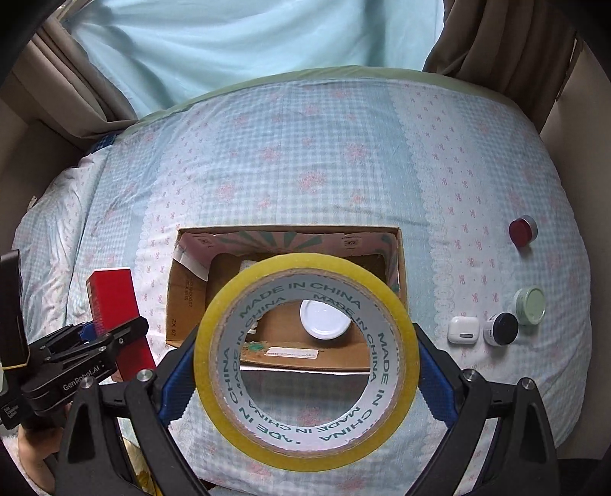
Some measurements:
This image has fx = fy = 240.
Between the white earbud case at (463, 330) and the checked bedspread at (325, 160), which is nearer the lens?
the white earbud case

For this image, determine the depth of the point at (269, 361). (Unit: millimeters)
roughly 252 mm

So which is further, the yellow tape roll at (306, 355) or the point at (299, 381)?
the point at (299, 381)

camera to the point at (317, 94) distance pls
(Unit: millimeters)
roughly 464 mm

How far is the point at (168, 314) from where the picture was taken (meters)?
roughly 0.287 m

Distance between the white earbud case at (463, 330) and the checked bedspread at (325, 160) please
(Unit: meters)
roughly 0.380 m

